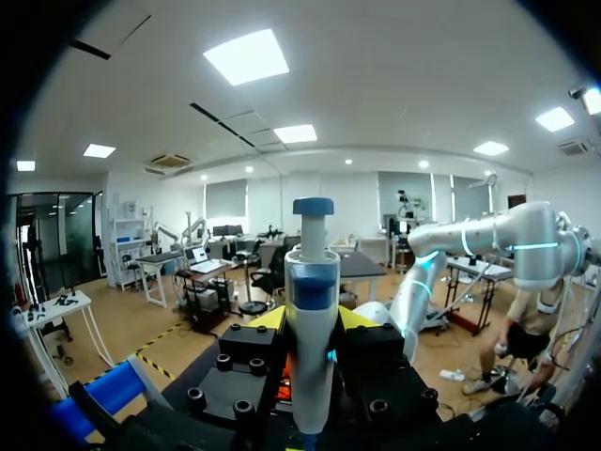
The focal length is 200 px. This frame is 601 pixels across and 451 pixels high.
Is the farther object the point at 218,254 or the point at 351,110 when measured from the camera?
the point at 218,254

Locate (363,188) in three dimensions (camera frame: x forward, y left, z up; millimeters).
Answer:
(5044, -1408, 1239)

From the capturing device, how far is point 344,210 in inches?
201.57

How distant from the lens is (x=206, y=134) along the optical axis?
2467 millimetres

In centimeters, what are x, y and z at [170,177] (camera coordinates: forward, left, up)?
(397.2, 353.2, 147.0)

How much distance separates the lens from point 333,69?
53.18 inches

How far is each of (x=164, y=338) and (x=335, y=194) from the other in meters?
4.77

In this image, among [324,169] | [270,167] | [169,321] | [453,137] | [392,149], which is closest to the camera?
[169,321]

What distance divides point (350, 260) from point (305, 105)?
6.454 ft

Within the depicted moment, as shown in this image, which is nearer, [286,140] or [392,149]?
[286,140]

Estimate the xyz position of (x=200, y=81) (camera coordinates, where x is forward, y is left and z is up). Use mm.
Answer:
(1242, 1041, 1459)

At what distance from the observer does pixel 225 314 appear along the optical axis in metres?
2.40

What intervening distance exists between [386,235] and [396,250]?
65.0 cm

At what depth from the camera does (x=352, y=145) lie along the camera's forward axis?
3433mm

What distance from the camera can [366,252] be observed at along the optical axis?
195.72 inches

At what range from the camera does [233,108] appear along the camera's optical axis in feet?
6.25

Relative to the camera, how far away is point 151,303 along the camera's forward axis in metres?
2.39

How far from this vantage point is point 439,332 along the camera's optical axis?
5.618 feet

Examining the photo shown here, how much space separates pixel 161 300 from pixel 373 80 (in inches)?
167.45

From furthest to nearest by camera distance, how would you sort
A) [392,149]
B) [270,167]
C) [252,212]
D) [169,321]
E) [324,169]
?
[252,212], [324,169], [270,167], [392,149], [169,321]

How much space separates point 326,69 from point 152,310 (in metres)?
3.76

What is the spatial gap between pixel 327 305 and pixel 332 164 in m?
4.79

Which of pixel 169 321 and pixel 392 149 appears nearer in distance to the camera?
pixel 169 321
